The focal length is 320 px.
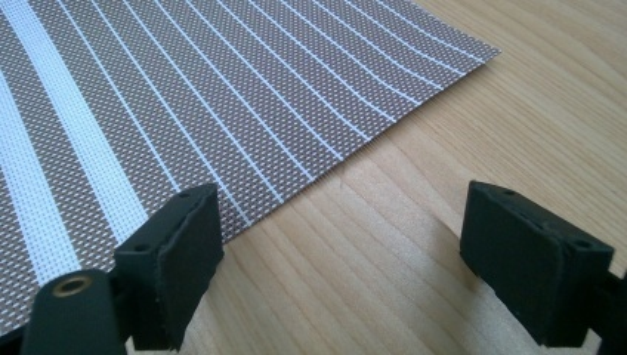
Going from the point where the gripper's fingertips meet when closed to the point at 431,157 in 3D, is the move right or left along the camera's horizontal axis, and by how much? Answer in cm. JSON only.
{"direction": "right", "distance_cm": 3.4}

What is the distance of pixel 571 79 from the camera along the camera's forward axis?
137 mm

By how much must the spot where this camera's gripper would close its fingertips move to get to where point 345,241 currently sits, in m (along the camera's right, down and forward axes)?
(0.001, 0.014, -0.011)

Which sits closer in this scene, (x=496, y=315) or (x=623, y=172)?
(x=496, y=315)

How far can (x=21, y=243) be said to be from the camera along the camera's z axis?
0.327 ft

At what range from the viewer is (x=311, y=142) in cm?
11.9

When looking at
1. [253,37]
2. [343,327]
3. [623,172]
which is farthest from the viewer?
[253,37]

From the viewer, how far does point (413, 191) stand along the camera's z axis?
11.0 centimetres

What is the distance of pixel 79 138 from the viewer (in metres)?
0.120

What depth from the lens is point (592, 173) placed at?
0.114 metres

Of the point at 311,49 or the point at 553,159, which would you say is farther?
the point at 311,49

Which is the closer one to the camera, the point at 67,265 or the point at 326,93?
the point at 67,265

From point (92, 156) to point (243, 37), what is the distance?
81 millimetres

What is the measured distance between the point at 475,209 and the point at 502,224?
0.40 inches

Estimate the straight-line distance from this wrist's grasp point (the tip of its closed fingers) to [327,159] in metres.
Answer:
0.014

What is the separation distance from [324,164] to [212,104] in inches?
2.07

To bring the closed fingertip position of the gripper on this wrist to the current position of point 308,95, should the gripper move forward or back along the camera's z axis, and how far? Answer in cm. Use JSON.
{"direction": "forward", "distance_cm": 1.8}

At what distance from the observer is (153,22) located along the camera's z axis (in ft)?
0.502

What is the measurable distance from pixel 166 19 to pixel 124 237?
0.109 meters

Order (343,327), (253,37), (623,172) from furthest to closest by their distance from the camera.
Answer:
(253,37)
(623,172)
(343,327)

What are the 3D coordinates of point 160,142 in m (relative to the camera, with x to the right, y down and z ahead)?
(-0.057, -0.013, 0.119)

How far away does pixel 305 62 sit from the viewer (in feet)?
0.457

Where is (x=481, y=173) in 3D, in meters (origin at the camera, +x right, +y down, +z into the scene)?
(0.060, -0.001, 0.114)

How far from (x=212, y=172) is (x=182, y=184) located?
0.011m

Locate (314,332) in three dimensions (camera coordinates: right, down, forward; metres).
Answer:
(0.000, 0.043, 0.089)

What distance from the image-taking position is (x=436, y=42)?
14.5 cm

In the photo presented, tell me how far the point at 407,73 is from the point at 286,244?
0.289 ft
